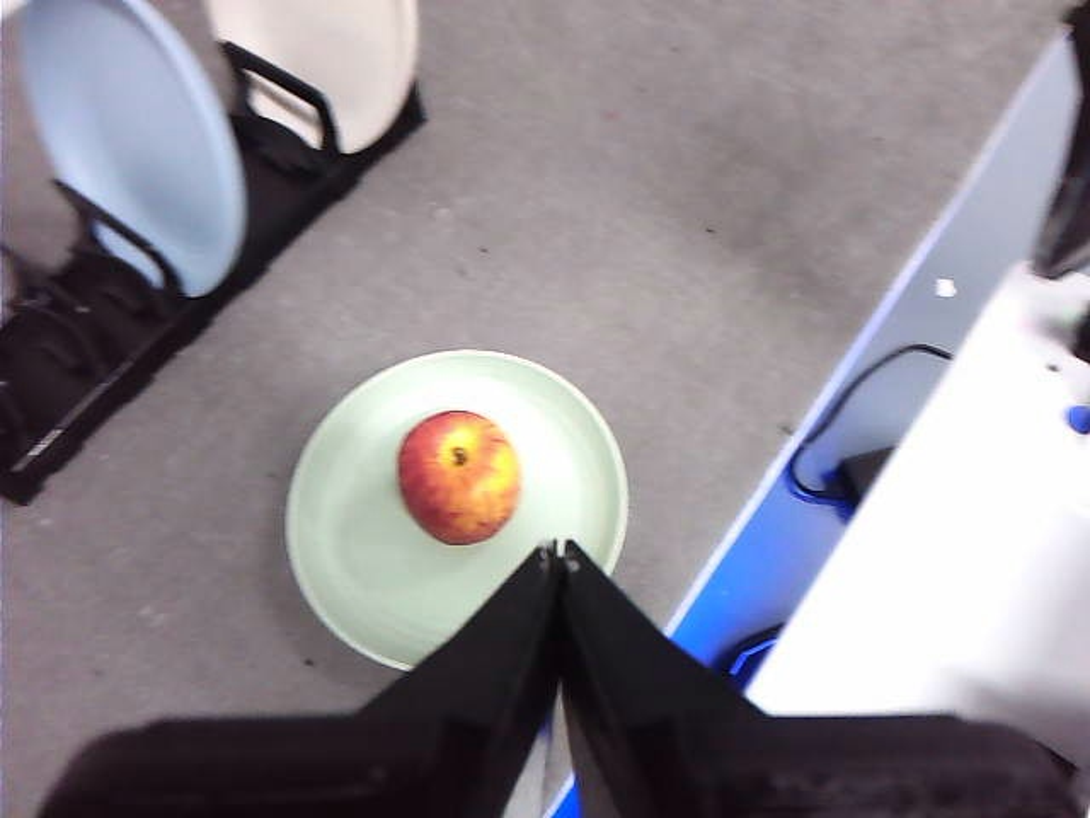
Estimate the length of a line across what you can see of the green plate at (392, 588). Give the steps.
Real size ≈ 20.2 cm
Opposite edges: (293, 569), (603, 419)
Apparent size = sqrt((603 - 293)^2 + (569 - 419)^2) = 344 px
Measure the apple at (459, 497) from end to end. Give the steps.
Real size ≈ 7.4 cm
Opposite edges: (459, 411), (459, 544)
Apparent size = 544 - 411 = 133 px
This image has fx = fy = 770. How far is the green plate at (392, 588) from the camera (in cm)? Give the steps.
Depth = focal length * real size / apparent size = 770 * 20.2 / 344 = 45.2 cm
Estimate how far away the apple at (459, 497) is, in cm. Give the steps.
Depth = focal length * real size / apparent size = 770 * 7.4 / 133 = 42.8 cm
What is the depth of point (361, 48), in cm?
55.3
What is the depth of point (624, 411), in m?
0.51
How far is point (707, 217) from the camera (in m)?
0.57
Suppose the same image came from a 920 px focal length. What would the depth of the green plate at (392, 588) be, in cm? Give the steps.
Depth = focal length * real size / apparent size = 920 * 20.2 / 344 = 54.0 cm
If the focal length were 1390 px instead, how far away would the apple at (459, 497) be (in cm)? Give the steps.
Depth = focal length * real size / apparent size = 1390 * 7.4 / 133 = 77.3 cm
